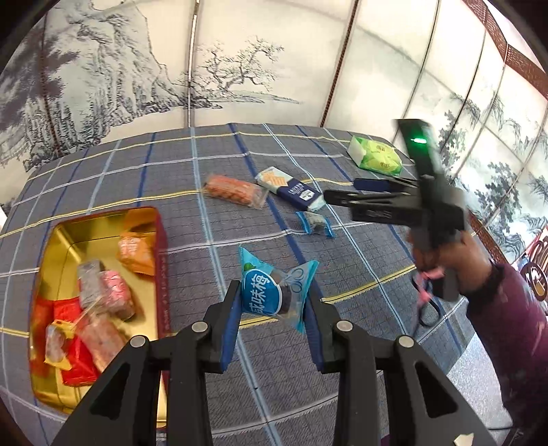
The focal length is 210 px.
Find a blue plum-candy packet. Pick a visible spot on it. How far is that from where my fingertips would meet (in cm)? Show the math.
Where the fingertips would meet: pixel (272, 288), depth ≈ 13.1 cm
Blue plum-candy packet: pixel (271, 291), depth ≈ 10.2 cm
Forward = object depth - fingertip depth = 10.2 - 13.1 = -2.9 cm
Right of the fingertips ≈ 0.0 cm
Down from the fingertips ≈ -0.6 cm
Straight-line distance = √(forward² + right² + down²) = √((-2.9)² + 0.0² + (-0.6)²) = 3.0 cm
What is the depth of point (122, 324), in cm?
17.6
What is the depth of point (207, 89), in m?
0.53
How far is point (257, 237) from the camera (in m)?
0.29
